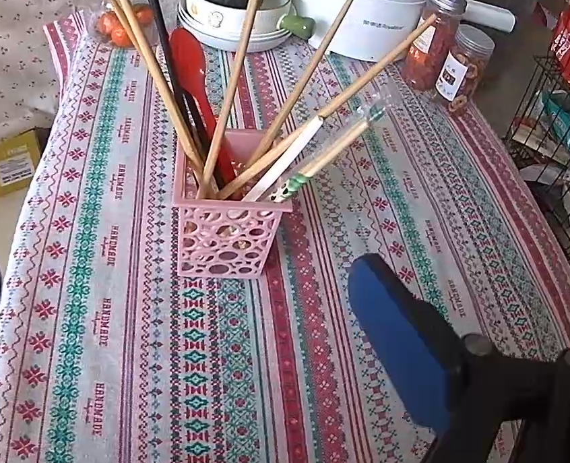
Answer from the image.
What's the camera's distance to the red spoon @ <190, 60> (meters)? 0.255
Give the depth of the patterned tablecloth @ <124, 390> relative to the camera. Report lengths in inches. 10.3
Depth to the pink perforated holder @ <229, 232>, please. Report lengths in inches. 11.2
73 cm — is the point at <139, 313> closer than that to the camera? yes
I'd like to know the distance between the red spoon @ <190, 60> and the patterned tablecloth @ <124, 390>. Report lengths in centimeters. 23.4
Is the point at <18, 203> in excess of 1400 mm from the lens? no
